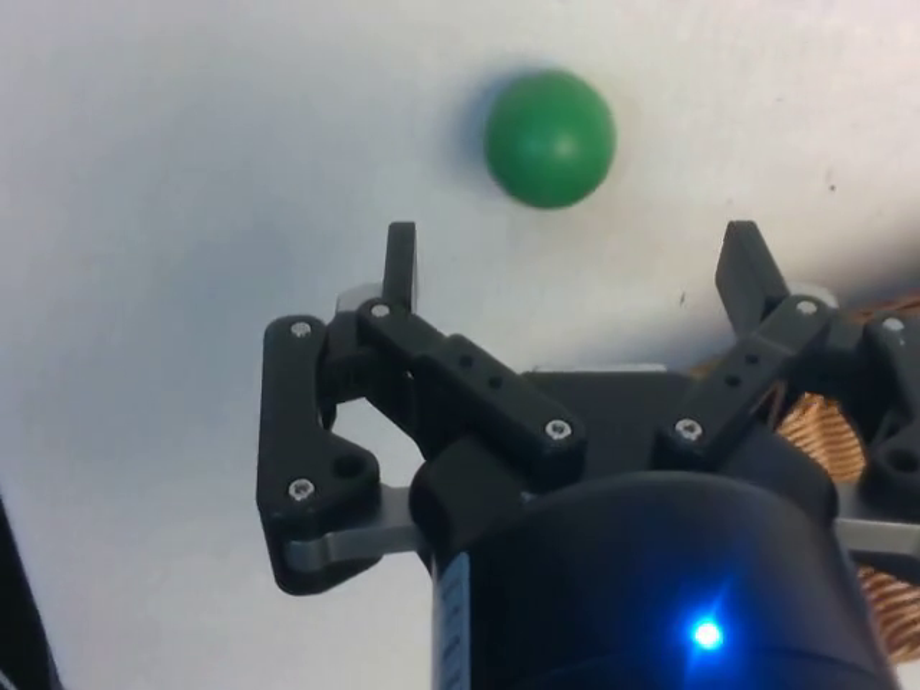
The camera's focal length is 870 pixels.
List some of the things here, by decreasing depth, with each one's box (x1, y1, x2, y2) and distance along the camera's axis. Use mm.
- brown wicker basket: [779, 296, 920, 663], 386 mm
- green ball: [484, 70, 617, 208], 267 mm

